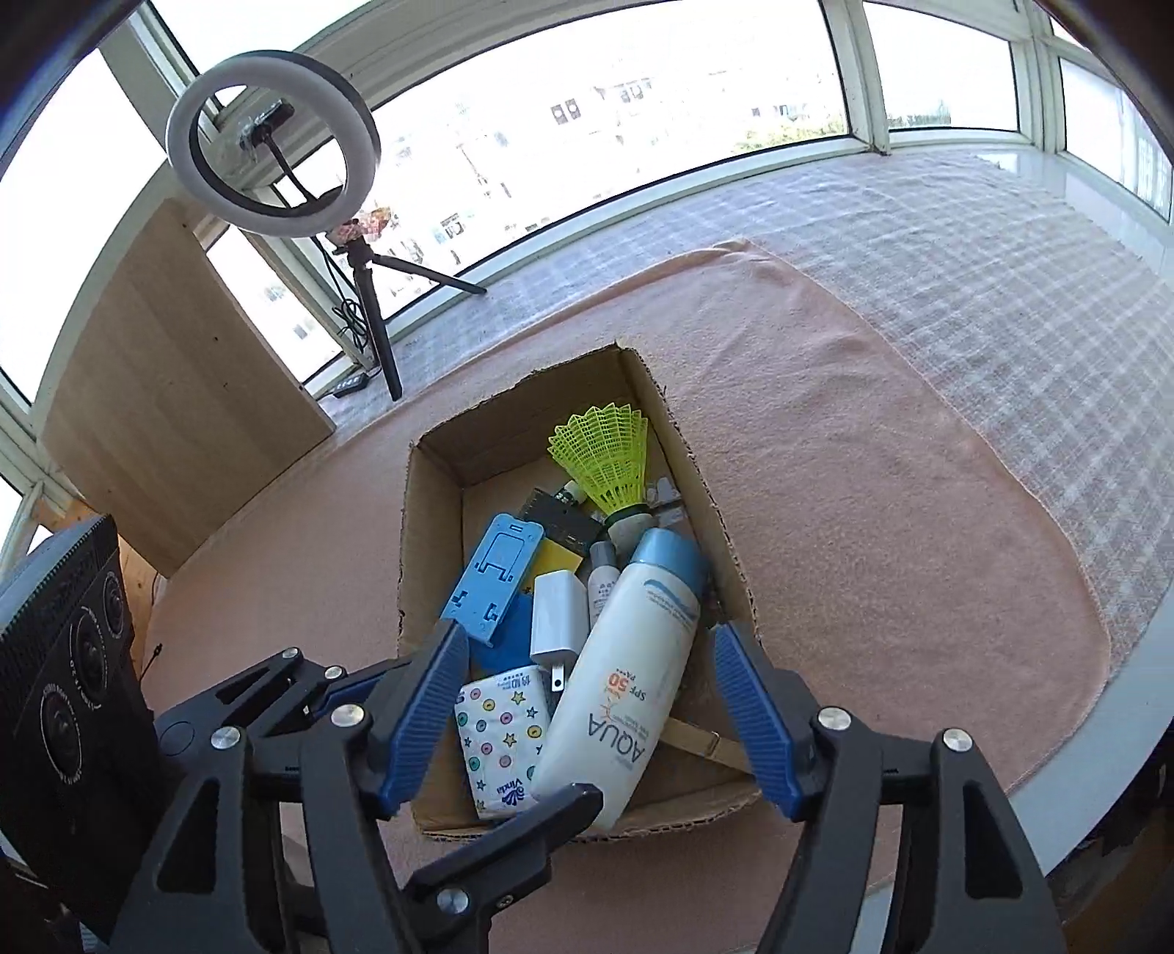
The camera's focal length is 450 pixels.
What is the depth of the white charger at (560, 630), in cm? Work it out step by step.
True span: about 6.3 cm
Endpoints: (558, 693), (562, 570)
Span in pixels = sqrt((562 - 558)^2 + (693 - 570)^2) = 123 px
Depth = focal length * true span / span in pixels = 450 * 6.3 / 123 = 23.0 cm
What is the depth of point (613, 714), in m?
0.160
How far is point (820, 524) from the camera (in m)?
0.236
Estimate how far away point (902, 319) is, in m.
0.286
